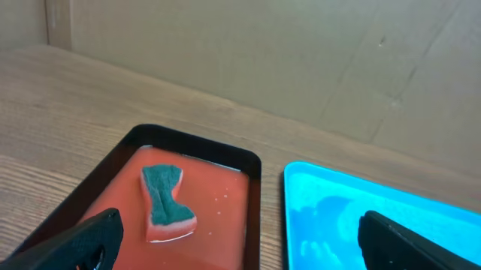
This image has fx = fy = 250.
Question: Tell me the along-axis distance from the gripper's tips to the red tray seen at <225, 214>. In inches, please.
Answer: 6.2 inches forward.

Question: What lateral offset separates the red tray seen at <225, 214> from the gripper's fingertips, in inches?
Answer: It comes to 0.8 inches left.

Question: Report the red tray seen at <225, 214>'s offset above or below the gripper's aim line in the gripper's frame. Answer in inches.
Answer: Go 5.9 inches down.

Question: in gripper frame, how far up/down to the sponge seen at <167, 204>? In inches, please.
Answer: Go 4.3 inches down.

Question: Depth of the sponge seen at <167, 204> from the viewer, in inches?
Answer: The depth is 10.3 inches.

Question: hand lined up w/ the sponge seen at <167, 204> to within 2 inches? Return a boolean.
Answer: false

